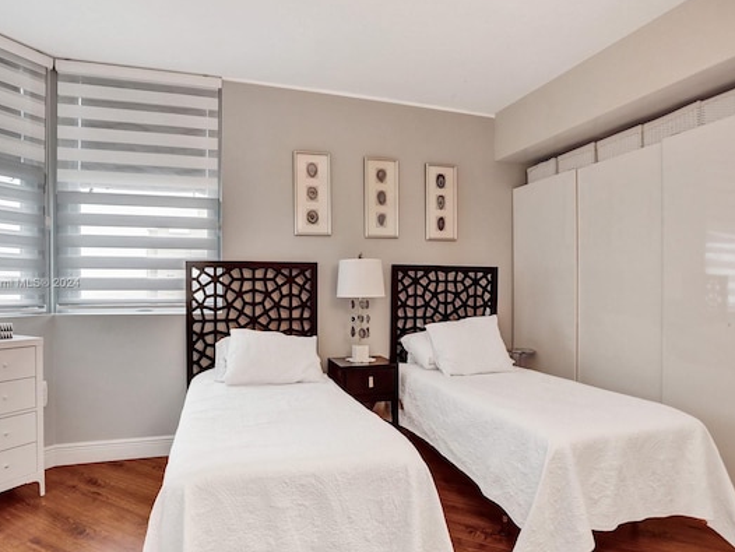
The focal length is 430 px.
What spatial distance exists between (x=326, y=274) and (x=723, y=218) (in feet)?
7.82

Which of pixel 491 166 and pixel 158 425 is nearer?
pixel 158 425

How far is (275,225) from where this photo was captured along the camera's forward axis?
3.20 metres

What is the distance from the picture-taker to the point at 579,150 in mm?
3306

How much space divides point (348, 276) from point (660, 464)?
200 cm

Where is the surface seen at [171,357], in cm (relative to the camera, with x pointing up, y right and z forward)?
(-57, -138, 295)

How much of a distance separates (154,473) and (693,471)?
2930 mm

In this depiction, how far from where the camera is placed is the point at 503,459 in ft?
6.67

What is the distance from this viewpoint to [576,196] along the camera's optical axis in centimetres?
322

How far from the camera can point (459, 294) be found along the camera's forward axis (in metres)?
3.69

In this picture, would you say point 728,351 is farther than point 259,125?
No

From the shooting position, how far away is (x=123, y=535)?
1990 mm

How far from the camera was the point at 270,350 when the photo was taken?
2698mm

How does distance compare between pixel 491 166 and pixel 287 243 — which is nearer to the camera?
pixel 287 243

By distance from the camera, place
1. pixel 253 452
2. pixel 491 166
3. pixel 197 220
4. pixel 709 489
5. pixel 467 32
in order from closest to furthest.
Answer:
pixel 253 452, pixel 709 489, pixel 467 32, pixel 197 220, pixel 491 166

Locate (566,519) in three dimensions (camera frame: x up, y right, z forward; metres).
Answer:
(-1.00, 0.81, 1.79)

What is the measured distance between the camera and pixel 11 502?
2284 millimetres

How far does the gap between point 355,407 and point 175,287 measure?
5.35 feet

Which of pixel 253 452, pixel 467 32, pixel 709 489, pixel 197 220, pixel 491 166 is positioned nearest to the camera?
pixel 253 452

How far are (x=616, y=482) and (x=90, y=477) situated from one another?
289 cm

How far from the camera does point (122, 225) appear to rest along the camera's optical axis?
9.39 ft

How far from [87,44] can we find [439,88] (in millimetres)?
2365

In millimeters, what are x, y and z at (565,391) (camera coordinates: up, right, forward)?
(-660, 1119, 2497)
